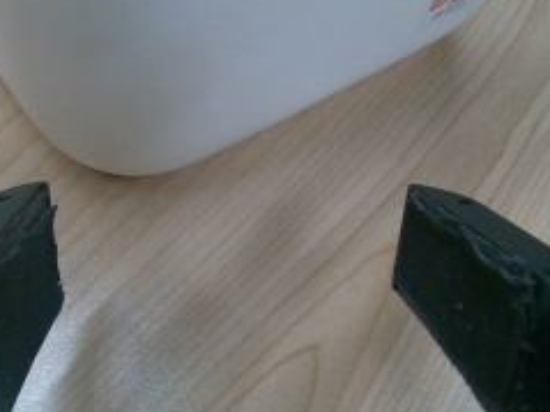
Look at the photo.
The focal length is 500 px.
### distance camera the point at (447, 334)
9.6 cm

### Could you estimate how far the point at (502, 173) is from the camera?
17.5 cm

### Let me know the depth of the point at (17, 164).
14.2 cm

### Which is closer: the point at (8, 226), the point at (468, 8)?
the point at (8, 226)

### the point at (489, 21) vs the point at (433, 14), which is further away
the point at (489, 21)

